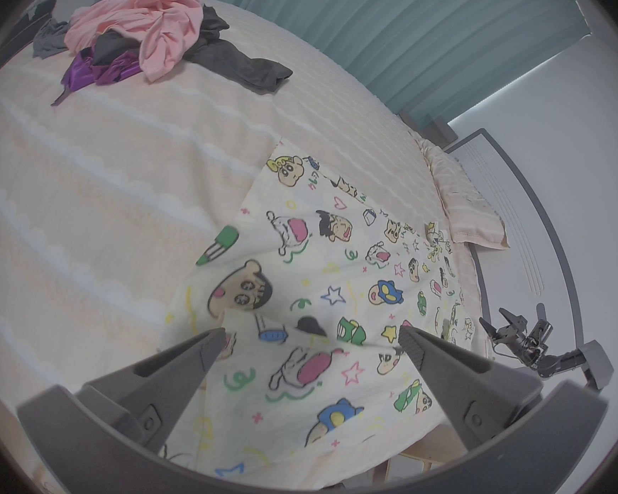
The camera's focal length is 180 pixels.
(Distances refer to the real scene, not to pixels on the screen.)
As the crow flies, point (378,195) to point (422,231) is 170 mm.
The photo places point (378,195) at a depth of 318 mm.
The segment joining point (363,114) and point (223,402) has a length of 701 mm.
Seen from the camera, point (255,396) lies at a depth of 100 mm.
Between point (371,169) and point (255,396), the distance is 390 mm.
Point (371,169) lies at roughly 344 mm from the camera.
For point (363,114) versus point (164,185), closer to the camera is point (164,185).
